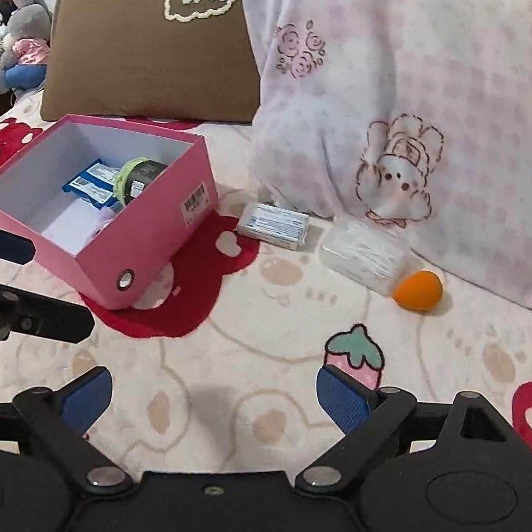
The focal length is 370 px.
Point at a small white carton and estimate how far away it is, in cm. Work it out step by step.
Location: (274, 224)
Endpoints: (240, 217), (306, 234)
Size in pixels = √((306 - 240)² + (234 - 217)²) = 68 px
True size ≈ 8.2 cm
Distance = focal length · true size / size in pixels = 370 · 8.2 / 68 = 44.6 cm
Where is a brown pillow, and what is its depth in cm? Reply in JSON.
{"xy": [147, 56], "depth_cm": 52.9}
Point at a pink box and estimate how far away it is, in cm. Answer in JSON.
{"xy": [167, 248], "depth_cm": 42.4}
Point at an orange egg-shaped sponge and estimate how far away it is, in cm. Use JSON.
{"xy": [417, 289], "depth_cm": 32.6}
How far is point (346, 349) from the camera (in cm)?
33.7
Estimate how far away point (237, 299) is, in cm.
39.4
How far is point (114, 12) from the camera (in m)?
0.53
